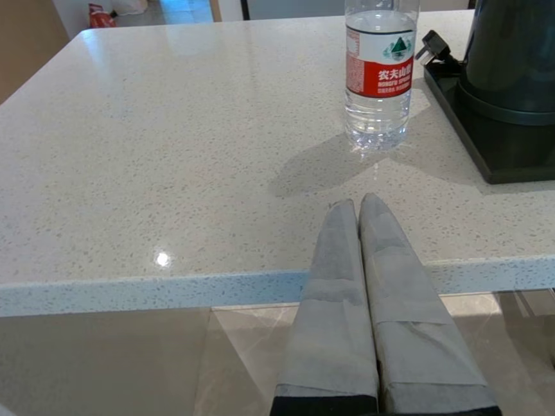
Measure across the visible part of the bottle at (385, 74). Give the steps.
Actual size ≈ 6.0 cm
Edges: (346, 74), (411, 74)
Size in pixels = 411 - 346 = 65 px
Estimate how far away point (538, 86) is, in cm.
42.4
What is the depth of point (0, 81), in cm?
214.0
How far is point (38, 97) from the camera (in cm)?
56.6
